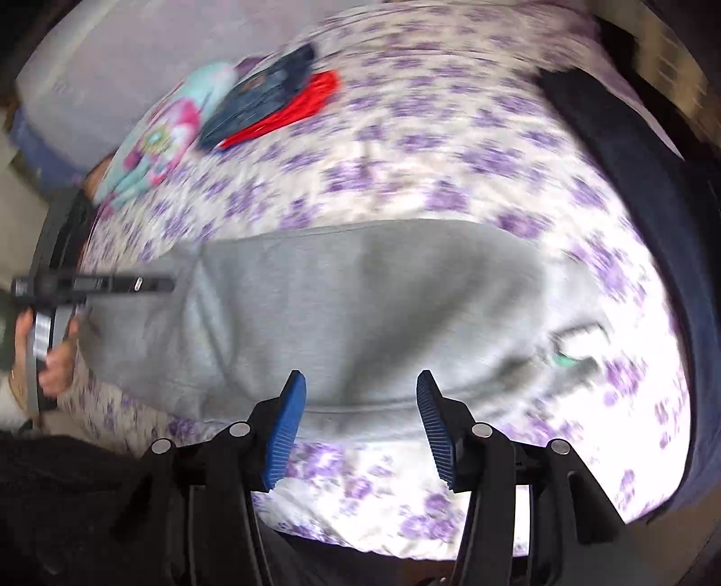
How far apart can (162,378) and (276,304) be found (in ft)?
0.623

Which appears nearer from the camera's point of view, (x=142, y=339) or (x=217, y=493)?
(x=217, y=493)

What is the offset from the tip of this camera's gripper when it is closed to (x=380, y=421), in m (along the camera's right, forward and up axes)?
(0.012, 0.060, -0.046)

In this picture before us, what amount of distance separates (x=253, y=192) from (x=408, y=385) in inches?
12.68

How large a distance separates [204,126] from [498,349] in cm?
60.2

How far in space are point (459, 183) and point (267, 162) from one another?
280 millimetres

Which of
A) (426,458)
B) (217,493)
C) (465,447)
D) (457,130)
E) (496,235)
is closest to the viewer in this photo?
(217,493)

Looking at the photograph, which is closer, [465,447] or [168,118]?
[465,447]

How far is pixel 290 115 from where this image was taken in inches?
14.90

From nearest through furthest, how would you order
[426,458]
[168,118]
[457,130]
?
[426,458]
[457,130]
[168,118]

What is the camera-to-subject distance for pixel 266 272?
10.26 inches

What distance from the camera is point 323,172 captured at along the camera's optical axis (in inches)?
12.29

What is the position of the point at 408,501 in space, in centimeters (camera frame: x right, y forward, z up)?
(3.4, 16.7, -14.3)

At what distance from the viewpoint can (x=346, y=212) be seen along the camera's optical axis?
11.04 inches

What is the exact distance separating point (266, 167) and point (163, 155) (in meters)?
0.303

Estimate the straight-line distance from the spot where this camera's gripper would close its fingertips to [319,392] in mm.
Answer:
88

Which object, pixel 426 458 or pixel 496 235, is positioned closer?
pixel 426 458

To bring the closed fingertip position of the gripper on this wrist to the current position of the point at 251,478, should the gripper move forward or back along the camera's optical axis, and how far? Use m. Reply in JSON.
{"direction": "back", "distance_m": 0.068}

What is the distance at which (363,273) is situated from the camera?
0.226 meters

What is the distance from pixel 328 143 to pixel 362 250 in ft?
0.694

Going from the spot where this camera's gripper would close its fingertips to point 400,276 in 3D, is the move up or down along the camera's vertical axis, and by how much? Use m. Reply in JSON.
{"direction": "up", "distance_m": 0.061}

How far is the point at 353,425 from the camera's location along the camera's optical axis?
0.192 meters

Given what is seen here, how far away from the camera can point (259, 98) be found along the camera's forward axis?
13.26 inches

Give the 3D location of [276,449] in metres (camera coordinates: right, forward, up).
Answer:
(-0.026, 0.076, -0.044)

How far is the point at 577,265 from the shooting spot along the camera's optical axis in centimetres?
18.5

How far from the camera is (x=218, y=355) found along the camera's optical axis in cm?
24.1

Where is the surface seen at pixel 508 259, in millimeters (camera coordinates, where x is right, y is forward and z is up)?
(109, 185, 36)
